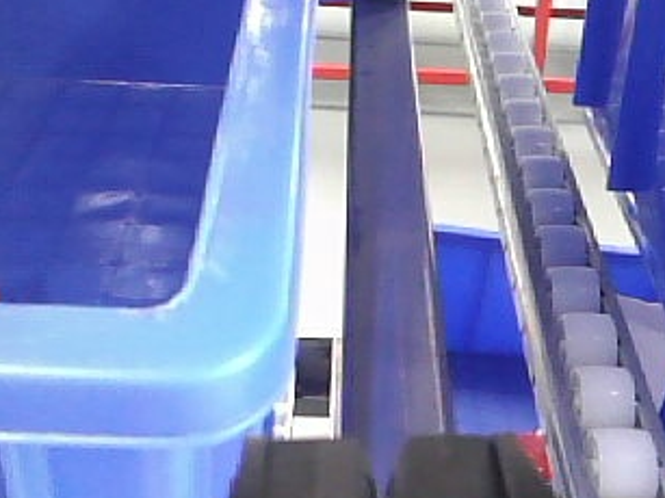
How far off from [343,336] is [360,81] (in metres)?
0.25

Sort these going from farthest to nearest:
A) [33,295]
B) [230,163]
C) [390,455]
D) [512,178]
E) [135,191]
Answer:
[512,178]
[135,191]
[33,295]
[390,455]
[230,163]

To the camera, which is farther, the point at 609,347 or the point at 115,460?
the point at 609,347

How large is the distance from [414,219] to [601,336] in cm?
9.9

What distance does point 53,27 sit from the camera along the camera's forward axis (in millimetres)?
617

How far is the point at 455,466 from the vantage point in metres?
0.10

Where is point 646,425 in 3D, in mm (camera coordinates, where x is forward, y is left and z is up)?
(431, -127, -71)

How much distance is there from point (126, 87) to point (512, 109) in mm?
235

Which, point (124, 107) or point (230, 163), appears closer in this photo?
point (230, 163)

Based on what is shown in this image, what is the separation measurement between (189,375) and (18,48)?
501mm

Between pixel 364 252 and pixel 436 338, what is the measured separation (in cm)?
6.2

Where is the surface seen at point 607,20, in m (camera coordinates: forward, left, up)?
(0.592, -0.155, 0.129)

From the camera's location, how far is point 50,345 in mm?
172

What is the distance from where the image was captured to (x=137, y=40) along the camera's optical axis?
619 mm

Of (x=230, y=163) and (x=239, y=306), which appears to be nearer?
(x=239, y=306)

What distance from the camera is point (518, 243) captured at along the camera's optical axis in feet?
1.83

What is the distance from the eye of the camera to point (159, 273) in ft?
1.56

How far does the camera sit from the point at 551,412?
458 mm

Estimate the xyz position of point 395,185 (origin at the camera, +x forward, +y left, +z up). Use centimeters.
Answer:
(51.3, -3.0, 3.1)

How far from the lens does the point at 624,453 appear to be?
417 mm

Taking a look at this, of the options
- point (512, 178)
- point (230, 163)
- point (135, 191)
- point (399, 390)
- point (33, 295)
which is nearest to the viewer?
point (230, 163)

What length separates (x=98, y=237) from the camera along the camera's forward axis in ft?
1.64
